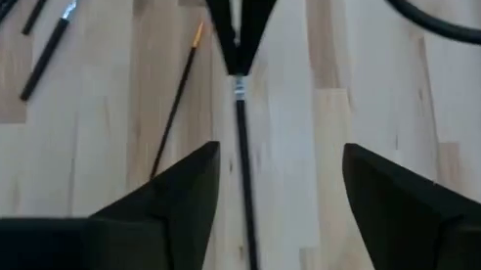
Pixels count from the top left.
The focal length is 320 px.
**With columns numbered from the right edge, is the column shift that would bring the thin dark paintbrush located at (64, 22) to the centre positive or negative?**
negative

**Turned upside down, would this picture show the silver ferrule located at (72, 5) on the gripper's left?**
no

